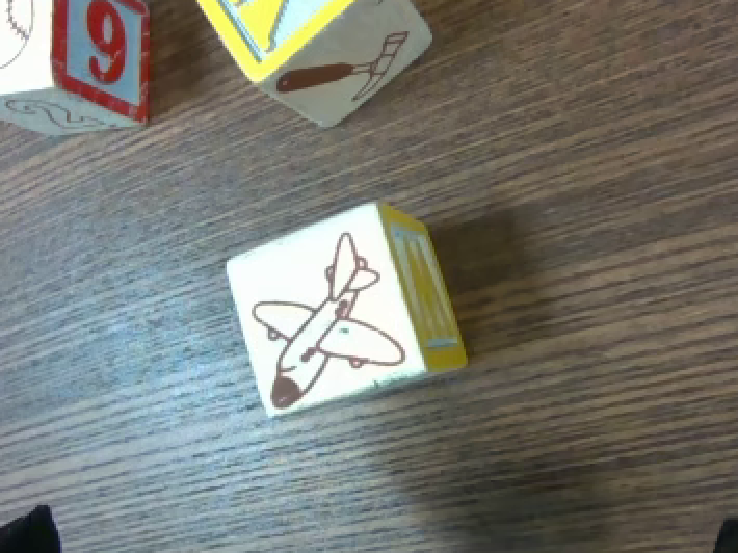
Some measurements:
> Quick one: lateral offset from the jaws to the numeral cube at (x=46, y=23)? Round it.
Close to 3 in to the left.
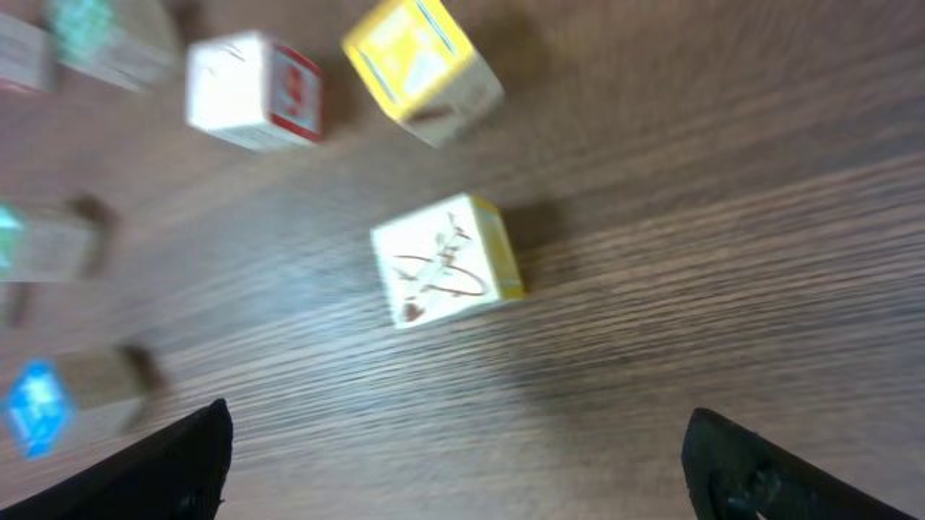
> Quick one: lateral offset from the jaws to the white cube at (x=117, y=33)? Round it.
Close to 5 in to the left.
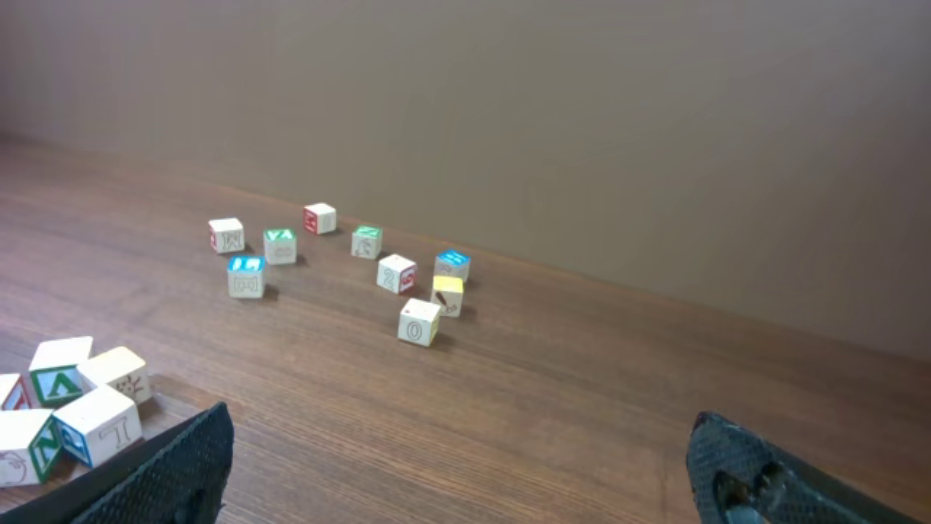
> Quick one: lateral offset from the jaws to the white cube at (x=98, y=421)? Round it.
Close to 8 in to the left.
